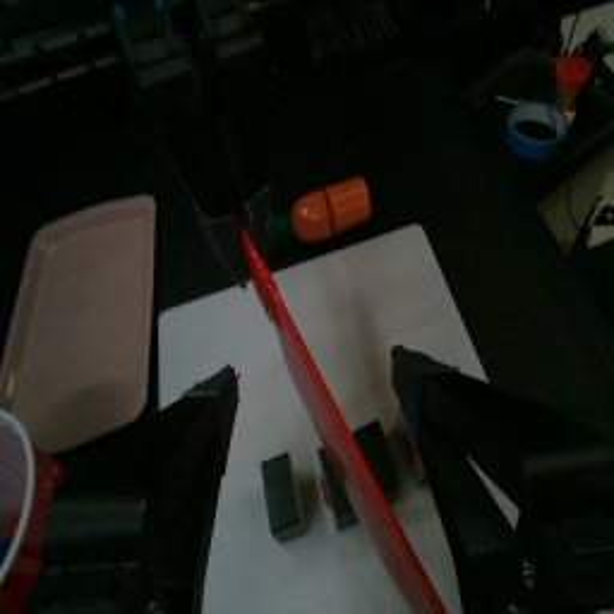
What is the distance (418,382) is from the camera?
12.0 centimetres

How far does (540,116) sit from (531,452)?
625 millimetres

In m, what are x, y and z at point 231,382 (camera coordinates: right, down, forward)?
(-0.027, 0.019, 0.131)

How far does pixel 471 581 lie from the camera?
0.326 feet

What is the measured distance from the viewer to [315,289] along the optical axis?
1.032 feet

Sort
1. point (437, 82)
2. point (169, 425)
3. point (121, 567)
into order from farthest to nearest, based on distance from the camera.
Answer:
point (437, 82) → point (169, 425) → point (121, 567)

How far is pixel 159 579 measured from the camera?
0.249ft

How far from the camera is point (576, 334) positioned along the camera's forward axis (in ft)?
0.867

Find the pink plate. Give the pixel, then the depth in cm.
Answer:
[80,315], 33.8 cm

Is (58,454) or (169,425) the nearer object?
(169,425)

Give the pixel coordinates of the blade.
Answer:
[324,411]

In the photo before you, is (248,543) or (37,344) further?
(37,344)

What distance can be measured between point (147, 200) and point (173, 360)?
0.149 meters

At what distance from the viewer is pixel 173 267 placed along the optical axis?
1.140ft

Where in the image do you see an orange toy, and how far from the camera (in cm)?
(332,209), 31.2 cm

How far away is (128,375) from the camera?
30.0 cm

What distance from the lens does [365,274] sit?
0.314 meters

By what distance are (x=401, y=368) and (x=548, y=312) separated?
0.668ft

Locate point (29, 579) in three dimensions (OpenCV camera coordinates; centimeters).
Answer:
(-13.1, 9.6, 17.3)

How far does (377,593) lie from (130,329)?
9.75 inches
